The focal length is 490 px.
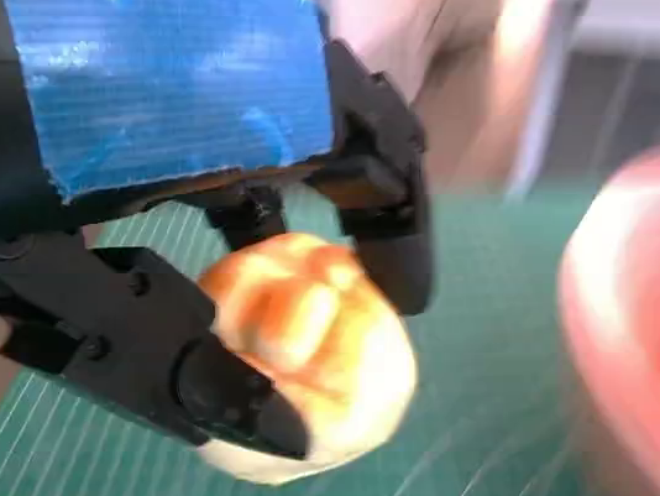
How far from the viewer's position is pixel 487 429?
0.740ft

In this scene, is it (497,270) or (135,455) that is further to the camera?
(497,270)

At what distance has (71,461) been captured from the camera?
0.21 meters

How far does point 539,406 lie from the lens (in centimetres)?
23.5

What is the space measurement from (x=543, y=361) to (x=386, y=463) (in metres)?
0.10

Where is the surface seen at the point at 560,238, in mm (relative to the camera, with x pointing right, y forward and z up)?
(162, 342, 7)

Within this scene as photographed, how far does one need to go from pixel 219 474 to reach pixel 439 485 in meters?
0.09

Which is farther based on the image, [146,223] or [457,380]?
[146,223]

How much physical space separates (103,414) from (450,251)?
229 mm

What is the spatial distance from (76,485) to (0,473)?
0.04 m

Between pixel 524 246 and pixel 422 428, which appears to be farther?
pixel 524 246

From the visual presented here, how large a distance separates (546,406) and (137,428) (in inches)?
7.68

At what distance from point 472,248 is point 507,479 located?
0.16 metres

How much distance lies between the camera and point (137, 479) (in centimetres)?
20.8

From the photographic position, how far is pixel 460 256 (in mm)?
327

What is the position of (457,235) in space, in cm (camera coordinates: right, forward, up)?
(9.1, 34.7, 0.9)

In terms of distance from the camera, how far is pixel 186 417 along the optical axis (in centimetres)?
8.9

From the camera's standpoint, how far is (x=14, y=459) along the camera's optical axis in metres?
0.21

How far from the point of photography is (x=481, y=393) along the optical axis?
24.1 centimetres

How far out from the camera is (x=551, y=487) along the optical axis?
204 millimetres

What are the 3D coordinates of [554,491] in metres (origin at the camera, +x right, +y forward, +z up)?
(0.093, 0.203, -0.101)
